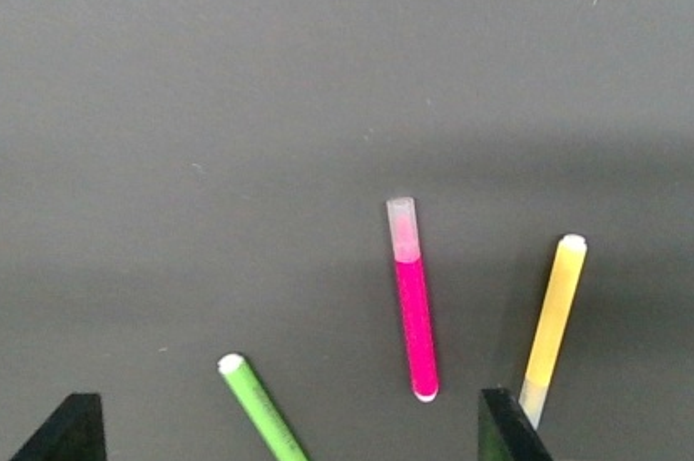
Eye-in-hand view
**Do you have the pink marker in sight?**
Yes

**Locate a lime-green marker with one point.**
(275, 436)

